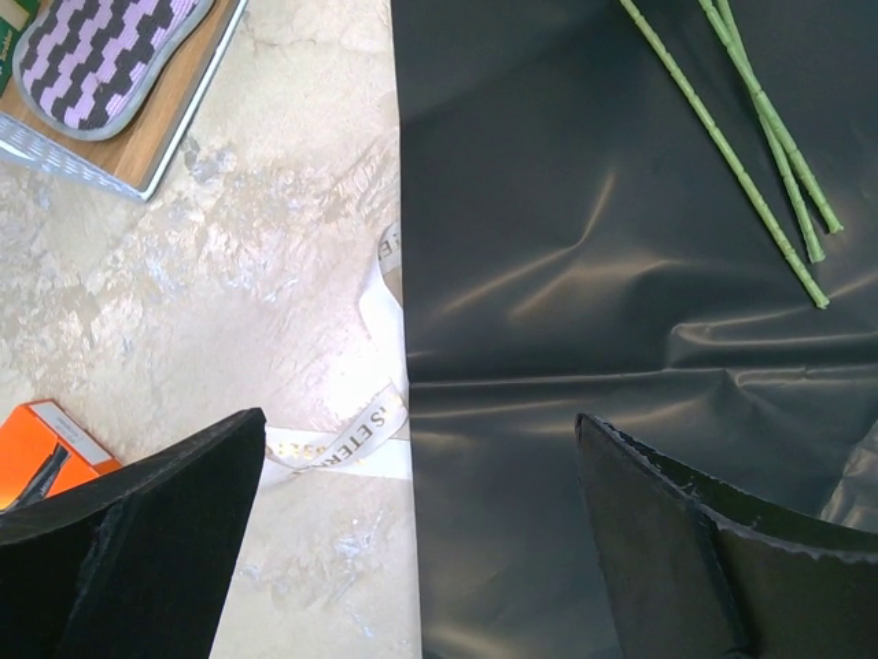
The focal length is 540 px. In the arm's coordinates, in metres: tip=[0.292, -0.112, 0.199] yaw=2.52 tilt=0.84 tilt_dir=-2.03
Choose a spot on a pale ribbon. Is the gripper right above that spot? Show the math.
Pale ribbon: at (371, 411)
Where the gripper would land: (482, 369)
Offset right in the image ≈ -0.070 m
Offset up in the image ≈ -0.027 m
Image right, in the arm's axes = (cos(yaw), sin(yaw)) = (cos(2.52), sin(2.52)) = (-0.813, 0.582)
Image up, in the arm's axes = (-sin(yaw), cos(yaw)) = (-0.582, -0.813)
Move = offset right × image right + offset up × image up = -0.070 × (-0.813, 0.582) + (-0.027) × (-0.582, -0.813) = (0.073, -0.019) m
Goal = tip + move = (0.292, -0.112) + (0.073, -0.019) = (0.365, -0.131) m
Length of the move = √(0.073² + (-0.019)²) = 0.075 m
Lined up (within 0.02 m)? 0.075 ≥ 0.02, so no
